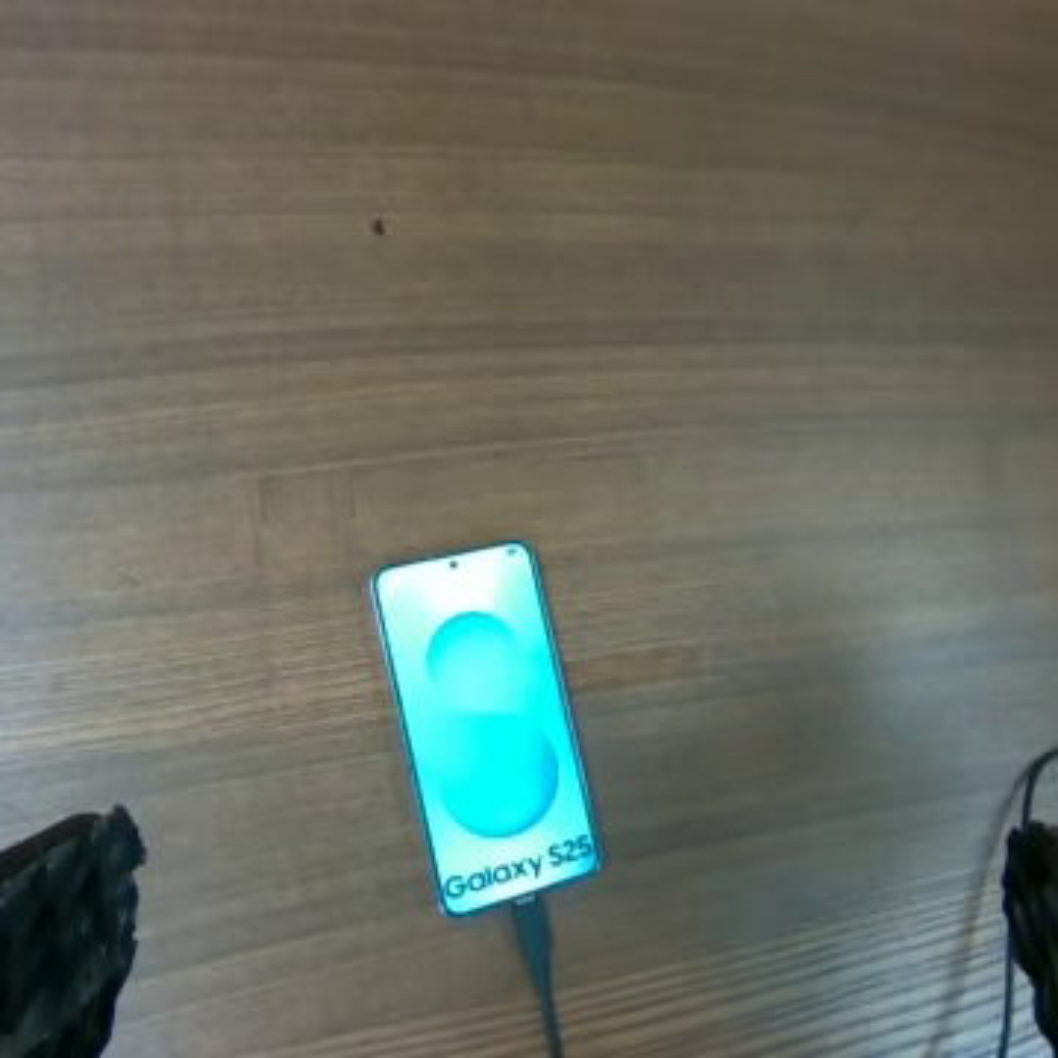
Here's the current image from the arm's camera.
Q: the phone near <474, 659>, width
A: Maybe 6.8 centimeters.
